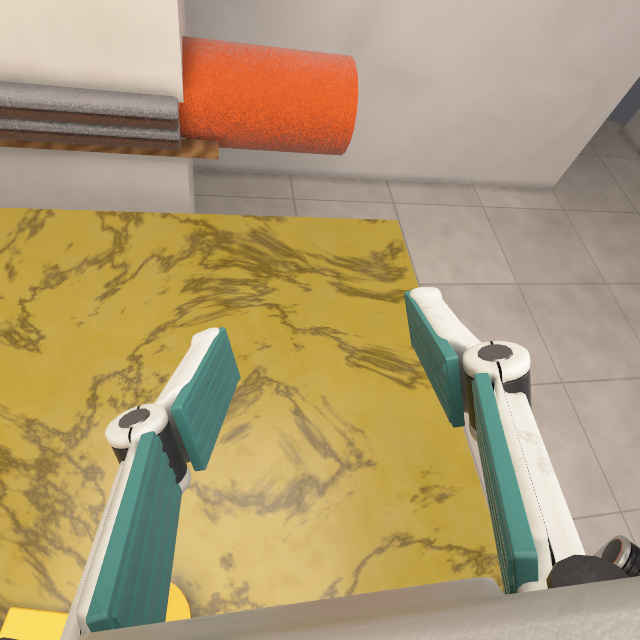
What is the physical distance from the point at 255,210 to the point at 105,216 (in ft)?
3.757

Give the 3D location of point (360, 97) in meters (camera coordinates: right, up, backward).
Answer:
(0.155, 0.850, -1.756)

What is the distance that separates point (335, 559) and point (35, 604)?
1.053 ft

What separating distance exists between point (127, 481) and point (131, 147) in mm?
1024

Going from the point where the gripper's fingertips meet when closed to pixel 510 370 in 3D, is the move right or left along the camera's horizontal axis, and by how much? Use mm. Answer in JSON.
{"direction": "right", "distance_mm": 48}

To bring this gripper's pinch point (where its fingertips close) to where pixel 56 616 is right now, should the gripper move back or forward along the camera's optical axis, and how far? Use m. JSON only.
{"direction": "forward", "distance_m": 0.296}

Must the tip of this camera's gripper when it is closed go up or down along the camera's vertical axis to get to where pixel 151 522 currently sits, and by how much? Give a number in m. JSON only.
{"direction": "down", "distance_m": 0.032}

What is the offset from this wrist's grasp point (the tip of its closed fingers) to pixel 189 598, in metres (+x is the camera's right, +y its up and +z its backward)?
(-0.142, -0.291, -0.330)

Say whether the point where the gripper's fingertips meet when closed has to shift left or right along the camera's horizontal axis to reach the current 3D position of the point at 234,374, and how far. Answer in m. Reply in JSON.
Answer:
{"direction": "left", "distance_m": 0.034}

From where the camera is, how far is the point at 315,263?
792 mm

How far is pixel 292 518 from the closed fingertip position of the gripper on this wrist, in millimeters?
457

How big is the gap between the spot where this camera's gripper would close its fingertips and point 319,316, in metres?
0.563

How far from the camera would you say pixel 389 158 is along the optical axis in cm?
202.6

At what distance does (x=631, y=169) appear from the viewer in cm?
258.6

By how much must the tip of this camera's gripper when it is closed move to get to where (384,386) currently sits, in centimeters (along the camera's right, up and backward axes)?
(9.7, -8.6, -51.6)

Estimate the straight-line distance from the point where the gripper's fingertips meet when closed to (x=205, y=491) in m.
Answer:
0.460

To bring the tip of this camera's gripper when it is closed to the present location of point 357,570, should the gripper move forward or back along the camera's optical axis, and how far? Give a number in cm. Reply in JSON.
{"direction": "forward", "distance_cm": 37.6}

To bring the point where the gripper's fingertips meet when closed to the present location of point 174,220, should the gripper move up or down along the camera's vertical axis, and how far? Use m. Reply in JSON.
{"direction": "up", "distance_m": 0.183}

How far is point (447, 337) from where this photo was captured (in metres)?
0.137

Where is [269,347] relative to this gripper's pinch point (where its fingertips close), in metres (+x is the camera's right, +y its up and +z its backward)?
(-0.075, -0.028, -0.515)
